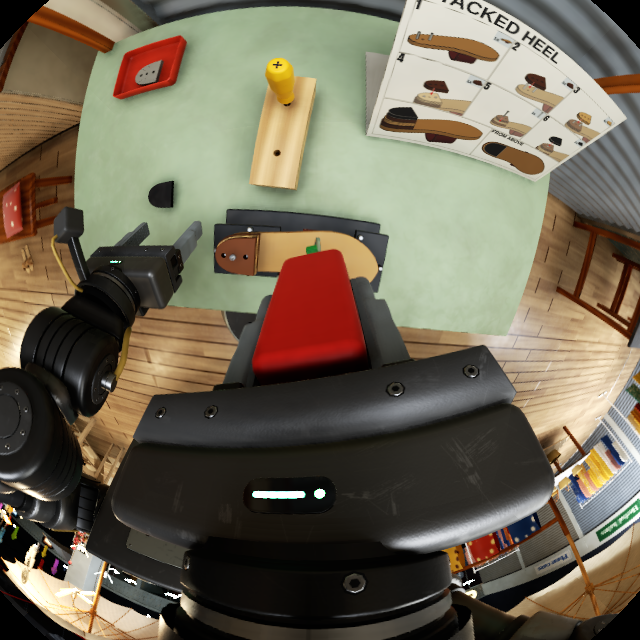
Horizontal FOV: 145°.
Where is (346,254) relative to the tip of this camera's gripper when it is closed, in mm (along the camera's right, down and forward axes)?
(41, -84, 210)

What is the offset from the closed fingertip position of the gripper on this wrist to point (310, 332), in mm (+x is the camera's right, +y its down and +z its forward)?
(-2, 17, -62)

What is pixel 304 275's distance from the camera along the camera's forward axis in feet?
0.446

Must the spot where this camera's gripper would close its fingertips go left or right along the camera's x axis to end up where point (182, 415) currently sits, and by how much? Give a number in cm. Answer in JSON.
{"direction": "left", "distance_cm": 3.9}

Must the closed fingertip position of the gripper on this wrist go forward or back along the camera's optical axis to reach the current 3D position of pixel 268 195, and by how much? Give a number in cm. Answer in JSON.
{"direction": "forward", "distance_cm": 25.2}

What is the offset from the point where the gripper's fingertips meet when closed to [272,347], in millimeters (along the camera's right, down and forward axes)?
(-15, 22, -64)

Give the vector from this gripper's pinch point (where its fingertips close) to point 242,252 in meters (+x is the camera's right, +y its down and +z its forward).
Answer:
(-0.103, -0.079, 0.170)

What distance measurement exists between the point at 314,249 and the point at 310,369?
0.113 m

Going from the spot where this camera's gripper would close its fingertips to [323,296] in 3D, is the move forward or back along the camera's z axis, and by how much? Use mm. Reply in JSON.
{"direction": "back", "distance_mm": 41}

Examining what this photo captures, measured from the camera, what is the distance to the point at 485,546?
81.6cm

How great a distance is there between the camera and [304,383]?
0.067 metres

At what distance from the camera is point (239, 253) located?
0.323 m

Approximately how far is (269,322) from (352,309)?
3.4 cm

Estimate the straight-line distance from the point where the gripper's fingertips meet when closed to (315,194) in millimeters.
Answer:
330

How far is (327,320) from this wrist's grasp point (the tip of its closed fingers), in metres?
0.059

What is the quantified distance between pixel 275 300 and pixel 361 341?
0.052 m

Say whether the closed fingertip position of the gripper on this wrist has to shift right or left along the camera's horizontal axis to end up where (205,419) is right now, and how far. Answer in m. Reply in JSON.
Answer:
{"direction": "left", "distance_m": 0.030}

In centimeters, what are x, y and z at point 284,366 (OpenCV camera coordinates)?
(-1.2, 1.6, 8.4)

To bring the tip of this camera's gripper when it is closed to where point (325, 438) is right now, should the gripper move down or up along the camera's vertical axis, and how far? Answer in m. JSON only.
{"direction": "down", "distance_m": 0.038}

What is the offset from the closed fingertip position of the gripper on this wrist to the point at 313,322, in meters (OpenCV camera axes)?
(-0.001, 0.013, -0.057)
